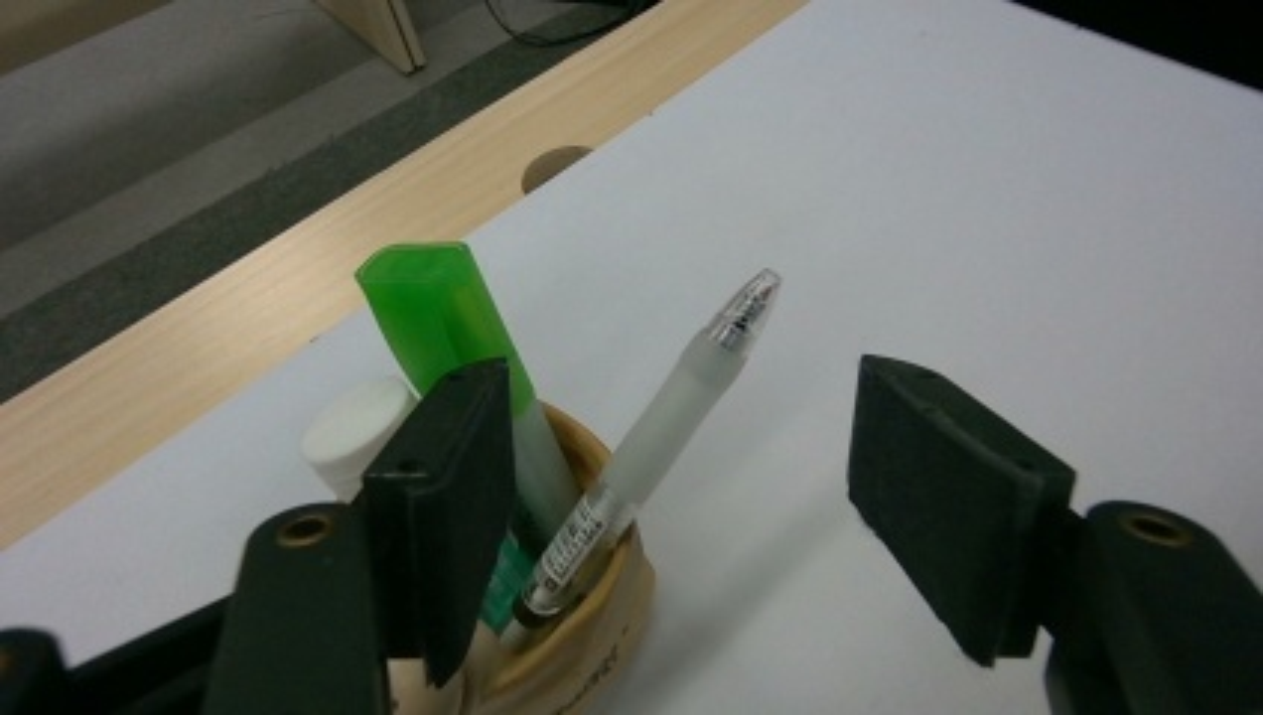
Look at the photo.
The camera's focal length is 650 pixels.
measured depth of the frosted white pen (cm) = 12.5
the frosted white pen measured width (cm) = 1.1
object length the frosted white pen (cm) = 9.5
the green marker located at <424, 287>–the frosted white pen located at <713, 361> distance (cm) = 5.6
viewer distance to the green marker (cm) = 12.1
